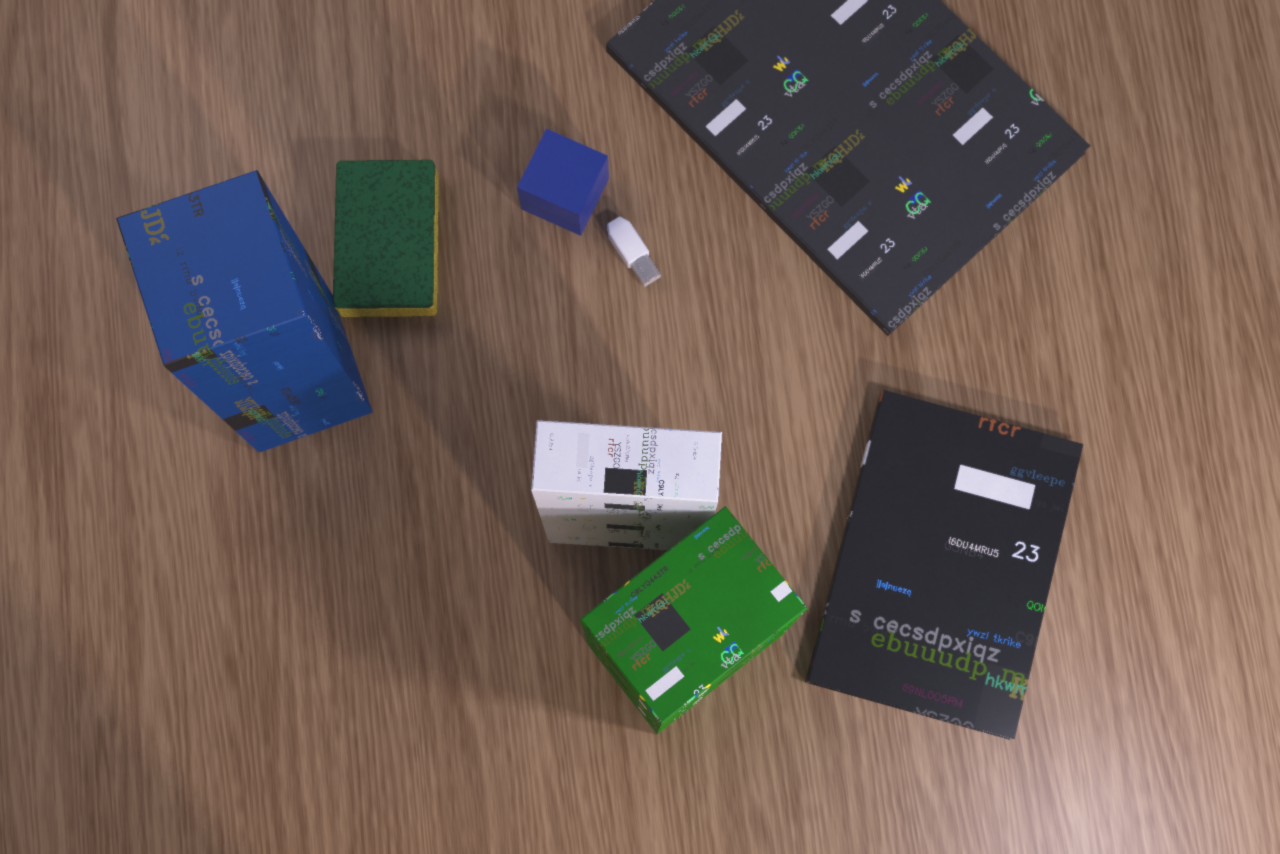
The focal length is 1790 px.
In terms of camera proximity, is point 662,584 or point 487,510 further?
point 487,510

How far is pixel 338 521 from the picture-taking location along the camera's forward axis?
3.403ft

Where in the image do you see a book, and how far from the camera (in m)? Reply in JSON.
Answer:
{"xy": [945, 565], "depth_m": 1.019}

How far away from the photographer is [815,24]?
108.6 centimetres

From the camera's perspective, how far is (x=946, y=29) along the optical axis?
1.086m

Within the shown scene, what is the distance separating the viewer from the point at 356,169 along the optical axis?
105.4cm

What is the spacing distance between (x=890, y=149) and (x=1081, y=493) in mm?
233

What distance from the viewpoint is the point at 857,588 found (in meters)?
1.016

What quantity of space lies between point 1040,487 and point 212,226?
0.487 m

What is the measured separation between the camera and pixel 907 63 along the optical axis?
1.081 meters

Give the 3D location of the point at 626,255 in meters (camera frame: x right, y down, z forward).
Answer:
(-0.008, -0.102, 1.058)

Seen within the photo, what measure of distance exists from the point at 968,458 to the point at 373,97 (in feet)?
1.374

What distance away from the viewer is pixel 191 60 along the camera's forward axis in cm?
109.4

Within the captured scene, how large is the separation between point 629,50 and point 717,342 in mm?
187

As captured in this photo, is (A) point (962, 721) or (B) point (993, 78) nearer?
(A) point (962, 721)

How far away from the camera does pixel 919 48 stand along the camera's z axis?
3.554 feet

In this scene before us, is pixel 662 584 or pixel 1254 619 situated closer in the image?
pixel 662 584

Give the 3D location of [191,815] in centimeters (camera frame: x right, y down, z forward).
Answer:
(-25.2, 21.8, 100.3)
